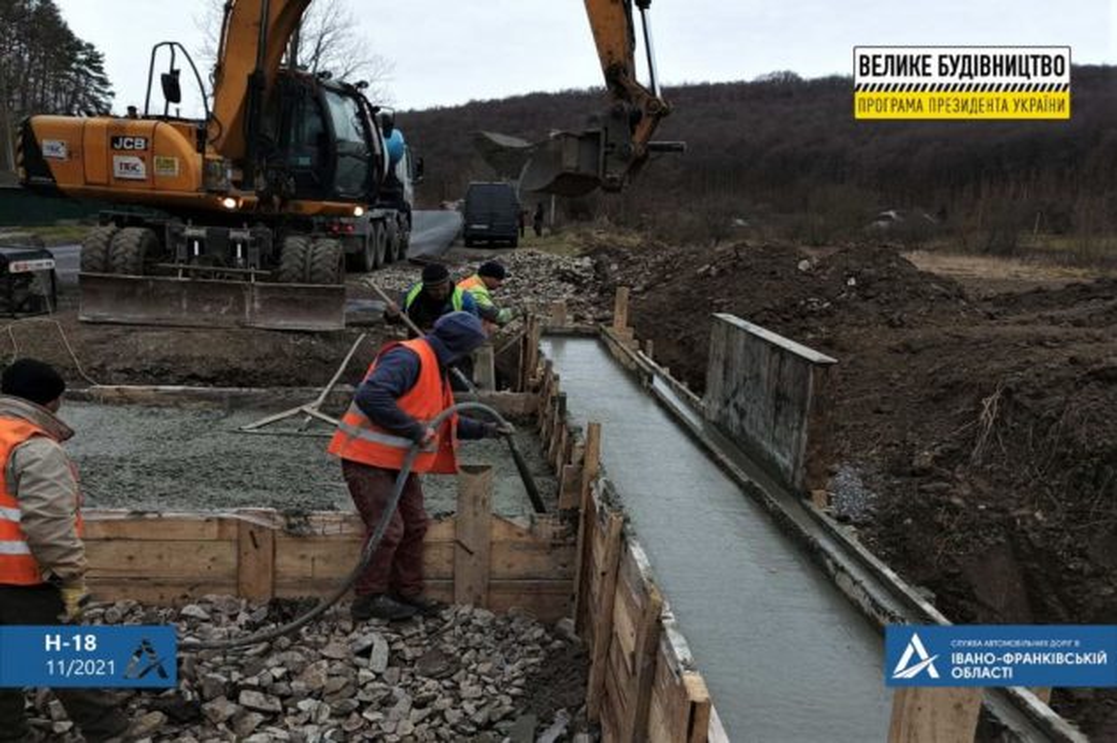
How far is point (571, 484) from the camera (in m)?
5.08
